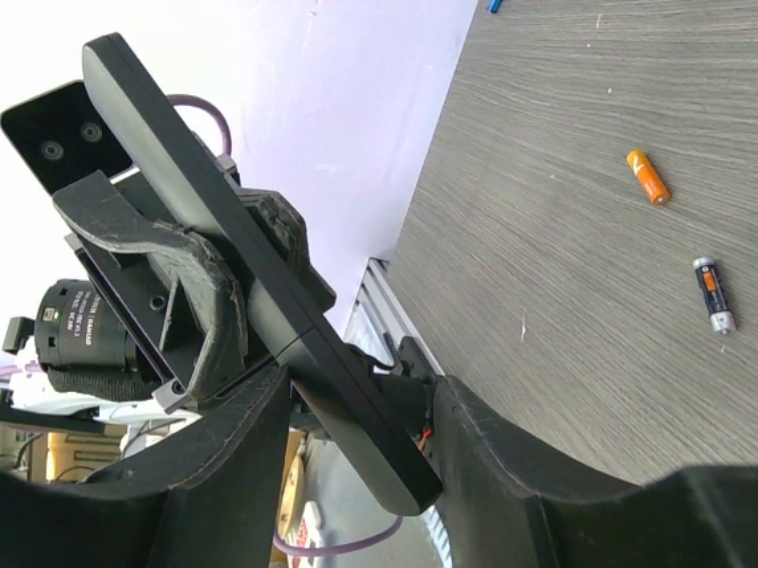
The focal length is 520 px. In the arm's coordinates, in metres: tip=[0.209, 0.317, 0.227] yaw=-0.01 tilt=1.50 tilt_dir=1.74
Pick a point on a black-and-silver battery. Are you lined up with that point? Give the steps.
Black-and-silver battery: pixel (704, 265)
Spot straight below the gripper: (362, 379)
Error right in the picture: about -0.011 m (as if seen from straight overhead; perspective puts the point's pixel right of the landing spot)
Error up in the picture: about 0.101 m
Picture right, in the arm's axes = (cos(yaw), sin(yaw)) = (cos(-0.01), sin(-0.01)) = (1.000, -0.010)
Picture up, in the arm's axes = (-sin(yaw), cos(yaw)) = (0.010, 1.000)
Move = error right * picture right + error up * picture up = -0.011 * (1.000, -0.010) + 0.101 * (0.010, 1.000) = (-0.010, 0.101) m
New position = tip + move = (0.209, 0.317) + (-0.010, 0.101) = (0.199, 0.418) m
Length of the move = sqrt((-0.010)^2 + 0.101^2) = 0.101 m
Lined up (within 0.02 m)? 0.101 >= 0.02, so no
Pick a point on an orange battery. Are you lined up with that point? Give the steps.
Orange battery: pixel (656, 191)
Spot straight below the gripper: (362, 379)
Error right in the picture: about -0.022 m (as if seen from straight overhead; perspective puts the point's pixel right of the landing spot)
Error up in the picture: about 0.160 m
Picture right, in the arm's axes = (cos(yaw), sin(yaw)) = (cos(-0.01), sin(-0.01)) = (1.000, -0.010)
Picture up, in the arm's axes = (-sin(yaw), cos(yaw)) = (0.010, 1.000)
Move = error right * picture right + error up * picture up = -0.022 * (1.000, -0.010) + 0.160 * (0.010, 1.000) = (-0.020, 0.160) m
New position = tip + move = (0.209, 0.317) + (-0.020, 0.160) = (0.189, 0.477) m
Length of the move = sqrt((-0.020)^2 + 0.160^2) = 0.161 m
Lined up (within 0.02 m)? 0.161 >= 0.02, so no
